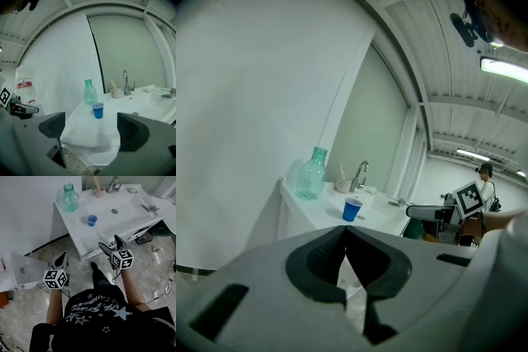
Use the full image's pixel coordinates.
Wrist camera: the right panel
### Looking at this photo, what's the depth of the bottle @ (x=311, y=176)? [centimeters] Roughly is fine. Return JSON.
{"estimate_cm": 43}

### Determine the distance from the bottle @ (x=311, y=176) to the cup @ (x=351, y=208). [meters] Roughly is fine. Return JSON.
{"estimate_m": 0.22}

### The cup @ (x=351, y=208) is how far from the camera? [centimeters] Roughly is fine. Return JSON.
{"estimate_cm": 37}

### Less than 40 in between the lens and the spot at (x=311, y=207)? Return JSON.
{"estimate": true}

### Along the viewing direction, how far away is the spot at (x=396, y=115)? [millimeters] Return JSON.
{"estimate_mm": 1525}

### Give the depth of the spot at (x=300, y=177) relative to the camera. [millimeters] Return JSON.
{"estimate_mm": 438}

